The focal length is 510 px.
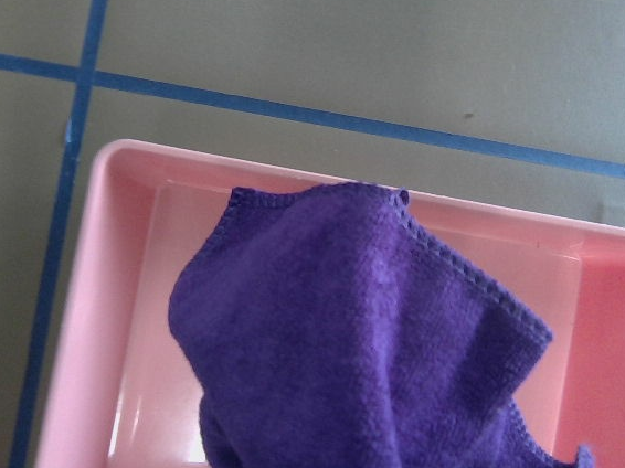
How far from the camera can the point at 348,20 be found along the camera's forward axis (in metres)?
0.347

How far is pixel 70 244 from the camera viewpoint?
331 mm

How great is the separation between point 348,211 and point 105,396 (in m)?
0.216

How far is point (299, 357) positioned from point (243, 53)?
242mm

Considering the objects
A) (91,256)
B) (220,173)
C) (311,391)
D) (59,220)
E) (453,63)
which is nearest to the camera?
(311,391)

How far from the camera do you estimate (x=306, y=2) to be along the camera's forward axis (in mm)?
343

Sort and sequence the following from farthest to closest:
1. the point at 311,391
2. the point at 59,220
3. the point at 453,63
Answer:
the point at 453,63 → the point at 59,220 → the point at 311,391

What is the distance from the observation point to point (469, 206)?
25.3 cm

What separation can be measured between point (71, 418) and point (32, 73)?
216 mm

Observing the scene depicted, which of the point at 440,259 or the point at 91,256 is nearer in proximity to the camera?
the point at 440,259

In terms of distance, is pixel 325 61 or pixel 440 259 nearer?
pixel 440 259

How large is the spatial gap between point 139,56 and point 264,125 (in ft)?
0.302

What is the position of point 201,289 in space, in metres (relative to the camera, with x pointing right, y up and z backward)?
(-0.041, -0.021, -0.189)

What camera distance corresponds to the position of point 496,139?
36.0 centimetres

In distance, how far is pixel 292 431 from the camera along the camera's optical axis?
0.513 feet

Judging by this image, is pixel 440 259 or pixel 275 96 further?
pixel 275 96

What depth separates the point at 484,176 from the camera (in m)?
0.360

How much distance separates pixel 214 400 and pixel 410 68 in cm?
26.8

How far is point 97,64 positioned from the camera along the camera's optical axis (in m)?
0.330

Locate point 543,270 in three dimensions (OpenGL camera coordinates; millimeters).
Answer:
(164, -26, -363)

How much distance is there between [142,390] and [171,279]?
0.074 m

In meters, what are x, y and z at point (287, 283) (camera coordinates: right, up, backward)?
(-0.008, -0.016, -0.171)

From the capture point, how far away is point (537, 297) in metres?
0.363
